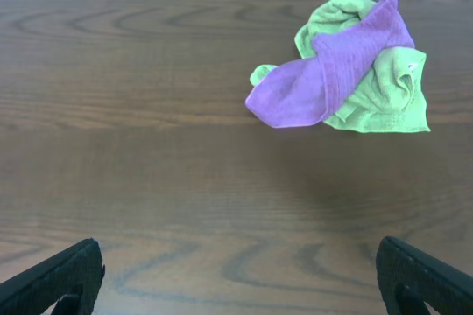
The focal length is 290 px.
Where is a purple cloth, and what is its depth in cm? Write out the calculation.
Location: (302, 92)
Edges: (264, 121), (400, 15)
Size in pixels = √((400 − 264)² + (121 − 15)²) = 172 px
True size ≈ 26.3 cm
Distance from the camera = focal length × true size ÷ size in pixels = 290 × 26.3 ÷ 172 = 44.3 cm
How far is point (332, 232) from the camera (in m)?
0.367
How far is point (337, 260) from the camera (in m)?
0.351
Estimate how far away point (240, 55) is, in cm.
50.6
